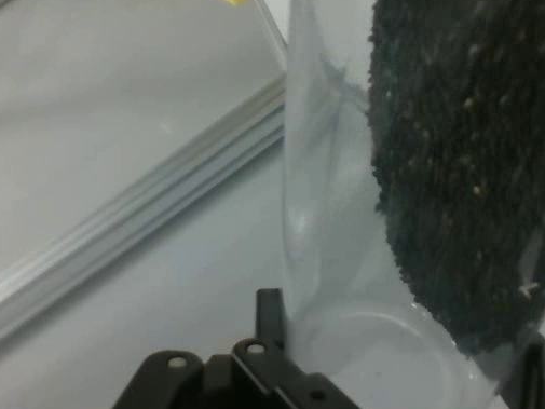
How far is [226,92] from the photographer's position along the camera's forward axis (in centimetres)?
106.8

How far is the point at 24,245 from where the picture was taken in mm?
961

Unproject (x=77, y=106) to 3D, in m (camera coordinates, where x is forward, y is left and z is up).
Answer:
(1.098, 0.328, 0.165)

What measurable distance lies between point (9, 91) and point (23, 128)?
0.095 meters

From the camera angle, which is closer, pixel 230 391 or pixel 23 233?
pixel 230 391

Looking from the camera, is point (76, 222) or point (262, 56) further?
point (262, 56)

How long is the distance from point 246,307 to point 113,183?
33.7 centimetres

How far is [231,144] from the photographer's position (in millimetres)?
941

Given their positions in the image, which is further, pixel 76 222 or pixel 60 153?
pixel 60 153

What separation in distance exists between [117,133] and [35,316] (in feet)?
1.099

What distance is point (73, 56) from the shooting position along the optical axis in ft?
3.795

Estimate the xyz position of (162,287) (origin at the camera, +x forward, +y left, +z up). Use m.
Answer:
(0.854, 0.144, -0.109)

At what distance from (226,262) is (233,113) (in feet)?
0.767

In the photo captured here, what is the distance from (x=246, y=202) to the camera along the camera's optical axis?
2.962 ft

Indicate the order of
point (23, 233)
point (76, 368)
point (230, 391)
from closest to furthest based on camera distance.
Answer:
point (230, 391)
point (76, 368)
point (23, 233)

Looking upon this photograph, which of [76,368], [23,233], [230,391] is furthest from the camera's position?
[23,233]

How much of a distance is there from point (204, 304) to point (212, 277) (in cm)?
3.9

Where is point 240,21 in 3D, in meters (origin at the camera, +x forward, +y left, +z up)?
(1.132, 0.056, 0.319)

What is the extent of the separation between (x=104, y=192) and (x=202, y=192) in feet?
0.569

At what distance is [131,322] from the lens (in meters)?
0.835

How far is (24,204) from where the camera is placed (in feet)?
3.284

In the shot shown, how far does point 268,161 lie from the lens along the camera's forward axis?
36.81 inches

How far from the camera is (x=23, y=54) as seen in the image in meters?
1.172
